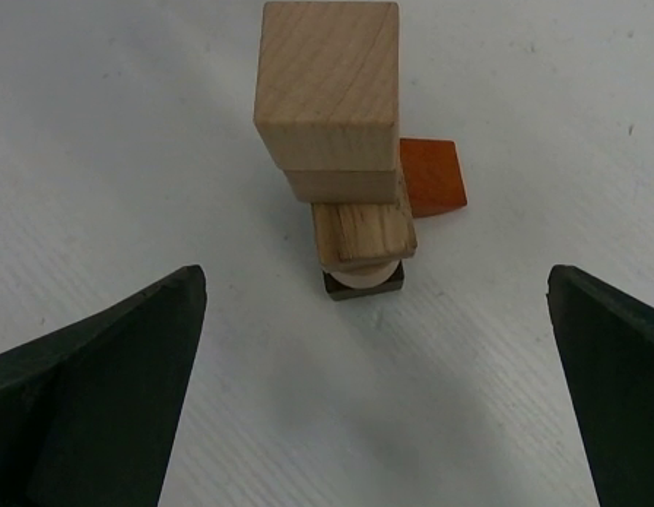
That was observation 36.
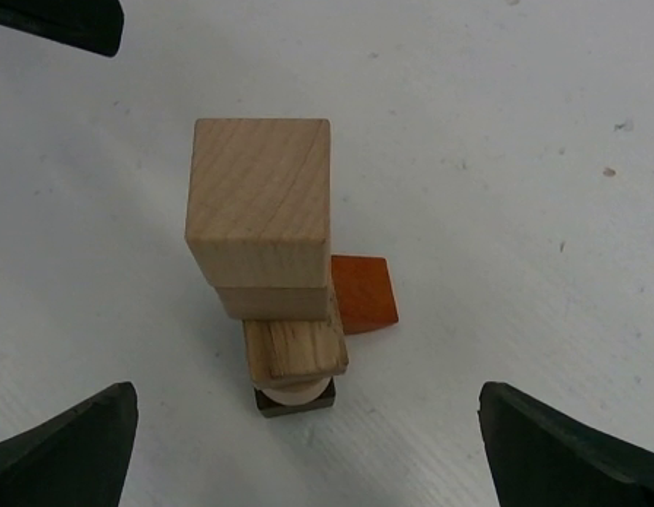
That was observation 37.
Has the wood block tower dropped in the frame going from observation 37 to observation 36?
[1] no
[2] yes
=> [1] no
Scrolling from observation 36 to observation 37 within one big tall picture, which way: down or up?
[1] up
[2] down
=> [1] up
